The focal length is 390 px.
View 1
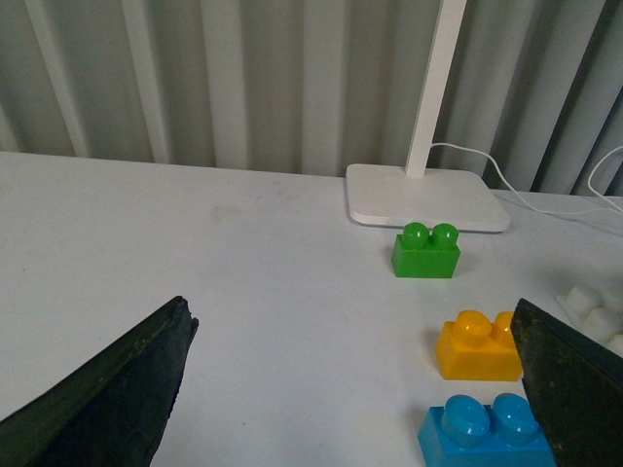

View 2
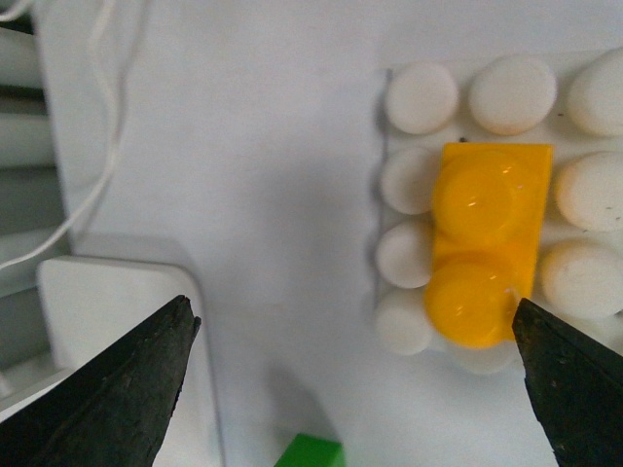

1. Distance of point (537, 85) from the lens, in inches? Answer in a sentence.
The depth of point (537, 85) is 5.2 inches.
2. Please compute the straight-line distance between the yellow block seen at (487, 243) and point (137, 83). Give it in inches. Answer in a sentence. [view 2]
In the real scene, the yellow block seen at (487, 243) and point (137, 83) are separated by 9.1 inches, point to point.
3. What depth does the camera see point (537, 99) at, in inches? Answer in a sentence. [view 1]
The picture puts point (537, 99) at a depth of 23.2 inches.
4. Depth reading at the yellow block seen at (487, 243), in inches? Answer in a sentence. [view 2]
The camera sees the yellow block seen at (487, 243) at a depth of 4.6 inches.
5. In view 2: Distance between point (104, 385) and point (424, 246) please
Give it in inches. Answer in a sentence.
Going straight from point (104, 385) to point (424, 246) covers 5.0 inches.
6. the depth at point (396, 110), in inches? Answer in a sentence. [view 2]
The distance from the camera to point (396, 110) is 6.2 inches.
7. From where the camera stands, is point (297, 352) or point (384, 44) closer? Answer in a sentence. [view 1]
Point (297, 352) and point (384, 44) differ in depth, and the closer of them is point (297, 352).
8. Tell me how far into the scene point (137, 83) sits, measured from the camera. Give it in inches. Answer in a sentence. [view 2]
The estimated depth of point (137, 83) from the camera is 9.6 inches.
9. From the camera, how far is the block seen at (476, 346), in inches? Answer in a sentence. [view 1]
The block seen at (476, 346) has a depth from the camera of 11.8 inches.
